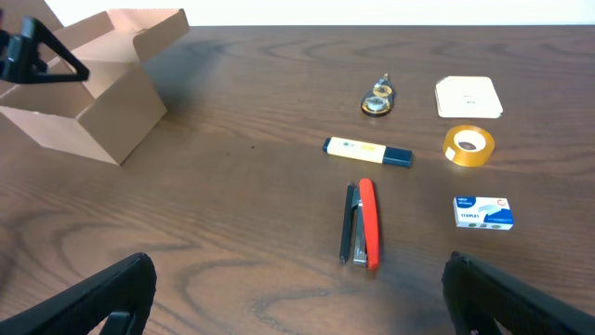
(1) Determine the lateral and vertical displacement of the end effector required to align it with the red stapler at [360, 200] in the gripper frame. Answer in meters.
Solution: The alignment correction needed for the red stapler at [360, 200] in gripper coordinates is 0.074 meters right and 0.109 meters down.
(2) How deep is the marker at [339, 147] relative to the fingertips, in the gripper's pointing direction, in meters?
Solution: The marker at [339, 147] lies ahead of the gripper tips, along the gripper axis, by 0.311 meters.
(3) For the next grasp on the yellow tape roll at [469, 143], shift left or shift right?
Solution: For alignment with the yellow tape roll at [469, 143], the direction of travel is right.
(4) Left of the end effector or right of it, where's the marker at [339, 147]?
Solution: The side of the gripper that the marker at [339, 147] is on is the right.
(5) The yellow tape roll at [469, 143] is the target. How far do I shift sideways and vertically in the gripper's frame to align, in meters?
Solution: To line the gripper up with the yellow tape roll at [469, 143] in its own frame, it should move 0.216 meters right and 0.059 meters down.
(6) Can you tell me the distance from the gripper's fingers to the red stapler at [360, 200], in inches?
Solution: Straight-line range from the fingertips to the red stapler at [360, 200]: 10.3 inches.
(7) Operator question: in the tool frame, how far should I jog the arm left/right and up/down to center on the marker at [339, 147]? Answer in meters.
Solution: Aligning the claw with the marker at [339, 147] in the gripper's frame takes 0.059 meters right and 0.076 meters down.
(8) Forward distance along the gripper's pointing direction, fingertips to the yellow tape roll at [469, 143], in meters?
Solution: Measured along the approach axis, the fingertips are short of the yellow tape roll at [469, 143] by 0.281 meters.
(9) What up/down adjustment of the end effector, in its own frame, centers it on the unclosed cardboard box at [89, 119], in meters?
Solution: In the gripper frame, the vertical correction needed to align with the unclosed cardboard box at [89, 119] is 0.042 meters down.
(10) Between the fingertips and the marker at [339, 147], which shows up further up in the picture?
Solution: The marker at [339, 147] is further up in the picture.
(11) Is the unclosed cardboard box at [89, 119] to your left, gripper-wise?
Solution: yes
